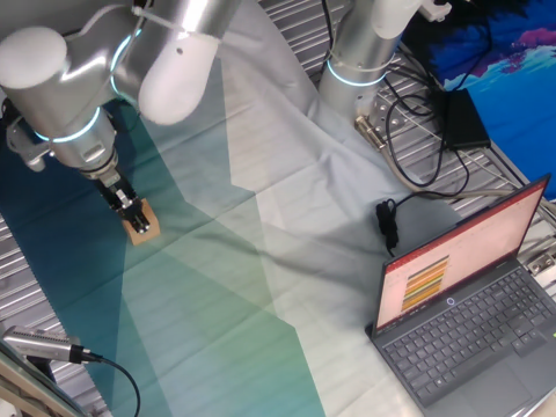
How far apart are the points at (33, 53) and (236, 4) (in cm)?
24.3
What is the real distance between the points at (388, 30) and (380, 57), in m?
0.070
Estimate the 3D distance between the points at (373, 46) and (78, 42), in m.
0.577
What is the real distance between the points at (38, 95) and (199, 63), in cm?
20.1
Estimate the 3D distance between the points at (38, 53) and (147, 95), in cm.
13.1
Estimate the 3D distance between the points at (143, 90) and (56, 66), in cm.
10.7
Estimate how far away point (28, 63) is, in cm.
61.1
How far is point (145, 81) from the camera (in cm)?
63.3
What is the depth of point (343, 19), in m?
1.005
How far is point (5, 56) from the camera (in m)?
0.604
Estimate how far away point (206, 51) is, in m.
0.643
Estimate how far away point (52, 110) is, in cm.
68.1
